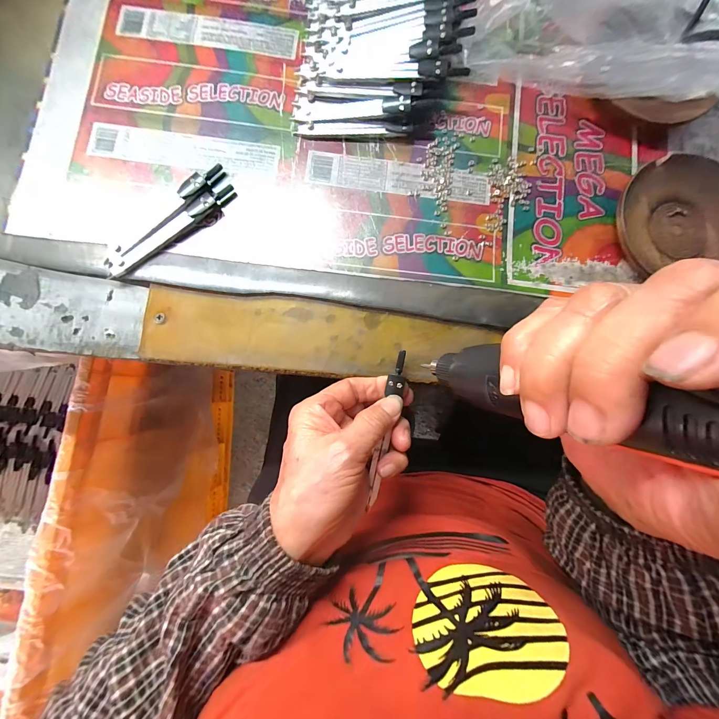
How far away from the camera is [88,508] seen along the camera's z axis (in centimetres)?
36.7

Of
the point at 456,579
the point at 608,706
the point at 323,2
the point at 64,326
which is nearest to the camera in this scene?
the point at 608,706

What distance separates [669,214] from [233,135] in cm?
37.1

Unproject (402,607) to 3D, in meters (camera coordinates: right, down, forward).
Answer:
(0.027, 0.154, 0.192)

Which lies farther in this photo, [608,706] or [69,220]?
[69,220]

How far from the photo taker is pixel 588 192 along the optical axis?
0.867ft

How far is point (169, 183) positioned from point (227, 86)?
0.327ft

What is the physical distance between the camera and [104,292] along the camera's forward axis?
0.242 meters

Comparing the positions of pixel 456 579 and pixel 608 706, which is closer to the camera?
pixel 608 706

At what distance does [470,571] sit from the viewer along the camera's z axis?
0.210 m

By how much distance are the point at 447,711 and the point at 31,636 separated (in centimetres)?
42.6

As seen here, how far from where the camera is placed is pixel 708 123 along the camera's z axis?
0.898 feet

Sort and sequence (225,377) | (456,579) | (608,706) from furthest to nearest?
(225,377) > (456,579) > (608,706)

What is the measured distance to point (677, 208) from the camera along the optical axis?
0.257 metres

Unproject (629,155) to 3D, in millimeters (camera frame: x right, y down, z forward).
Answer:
(236, -178, 270)

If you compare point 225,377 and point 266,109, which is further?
point 225,377

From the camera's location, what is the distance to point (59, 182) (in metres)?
0.247

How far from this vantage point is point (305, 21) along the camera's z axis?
0.272 m

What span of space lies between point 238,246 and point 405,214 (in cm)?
13.9

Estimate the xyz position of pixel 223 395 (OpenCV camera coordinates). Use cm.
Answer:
(-36.6, 9.8, 83.4)

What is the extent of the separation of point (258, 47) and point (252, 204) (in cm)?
14.4

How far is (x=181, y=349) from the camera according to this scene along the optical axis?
0.767ft

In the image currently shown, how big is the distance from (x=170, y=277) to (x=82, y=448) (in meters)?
0.270
